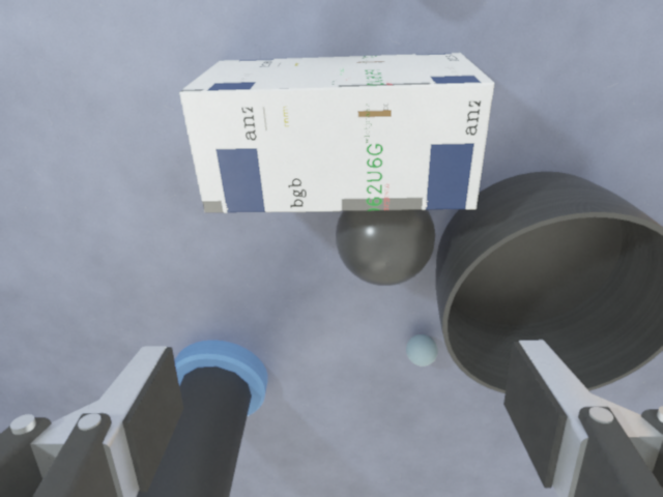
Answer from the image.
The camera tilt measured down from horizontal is 58°.
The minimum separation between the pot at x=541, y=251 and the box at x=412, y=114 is 2.9cm.
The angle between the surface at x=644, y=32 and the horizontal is 0°.
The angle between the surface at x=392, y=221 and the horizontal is 48°.
